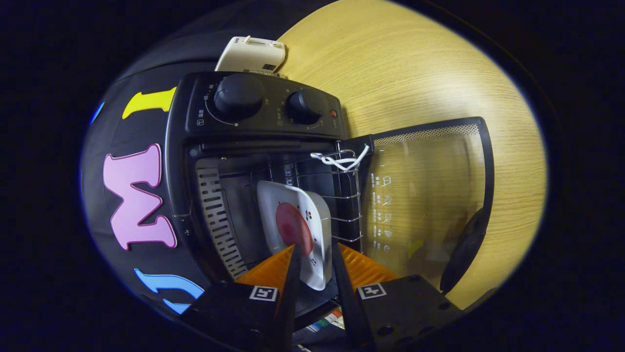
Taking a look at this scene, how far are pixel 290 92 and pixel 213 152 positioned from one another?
9.1 centimetres

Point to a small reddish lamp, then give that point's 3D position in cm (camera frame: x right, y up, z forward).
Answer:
(333, 113), at (1.9, 8.9, 16.4)

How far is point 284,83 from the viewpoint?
119mm

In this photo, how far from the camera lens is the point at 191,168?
0.265 ft

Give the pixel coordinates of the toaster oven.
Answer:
(259, 171)

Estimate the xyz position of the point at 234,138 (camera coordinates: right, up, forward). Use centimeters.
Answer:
(-5.7, 3.5, 9.7)

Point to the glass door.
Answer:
[425, 196]

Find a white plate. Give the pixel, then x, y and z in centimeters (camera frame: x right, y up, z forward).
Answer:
(316,215), at (-0.1, -3.4, 14.0)

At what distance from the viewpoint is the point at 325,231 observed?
138 millimetres

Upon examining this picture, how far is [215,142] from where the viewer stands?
89 mm

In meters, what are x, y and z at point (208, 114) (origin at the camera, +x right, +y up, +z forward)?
(-0.071, 0.051, 0.078)

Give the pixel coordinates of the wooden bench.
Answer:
(415, 73)

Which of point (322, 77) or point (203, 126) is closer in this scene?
point (203, 126)

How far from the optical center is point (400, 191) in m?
0.170

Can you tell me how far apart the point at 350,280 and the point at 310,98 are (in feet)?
0.532

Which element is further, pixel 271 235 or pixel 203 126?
pixel 271 235

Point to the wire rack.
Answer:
[344, 196]

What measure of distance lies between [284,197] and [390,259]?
179 mm

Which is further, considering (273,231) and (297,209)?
(273,231)

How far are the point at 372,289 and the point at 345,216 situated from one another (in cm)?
11.4

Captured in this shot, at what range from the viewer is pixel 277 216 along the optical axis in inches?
8.31

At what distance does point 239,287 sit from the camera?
0.059m

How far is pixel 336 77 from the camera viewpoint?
0.625 ft
